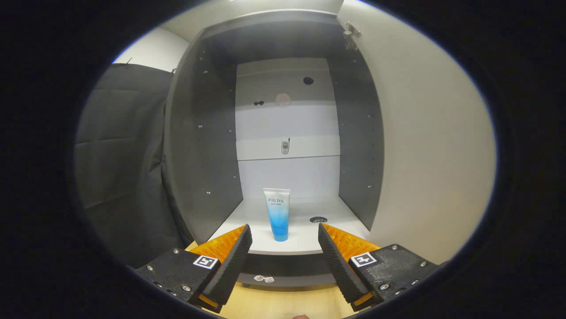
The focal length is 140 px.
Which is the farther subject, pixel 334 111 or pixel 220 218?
pixel 334 111

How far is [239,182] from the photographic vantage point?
47.1 centimetres

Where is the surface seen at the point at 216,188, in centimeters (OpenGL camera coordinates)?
(-16.8, -6.5, -31.5)

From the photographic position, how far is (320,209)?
387 mm

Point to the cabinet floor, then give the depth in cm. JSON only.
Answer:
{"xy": [300, 239], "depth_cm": 25.9}

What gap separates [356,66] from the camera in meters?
0.21

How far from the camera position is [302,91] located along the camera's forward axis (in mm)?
434

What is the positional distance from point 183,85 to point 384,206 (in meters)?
0.42

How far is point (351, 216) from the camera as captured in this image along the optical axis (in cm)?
32.7

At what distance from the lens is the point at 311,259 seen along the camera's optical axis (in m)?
0.22

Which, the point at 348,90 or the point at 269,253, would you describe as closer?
the point at 269,253

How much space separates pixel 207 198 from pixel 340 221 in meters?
0.31

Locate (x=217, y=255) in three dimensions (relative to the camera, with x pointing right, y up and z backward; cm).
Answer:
(-5.1, -7.6, -7.6)

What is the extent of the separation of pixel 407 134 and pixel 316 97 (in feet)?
1.24

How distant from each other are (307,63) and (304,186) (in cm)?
52.8

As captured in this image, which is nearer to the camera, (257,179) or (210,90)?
(210,90)

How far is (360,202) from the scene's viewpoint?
0.993 ft

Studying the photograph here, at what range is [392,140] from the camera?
0.16m
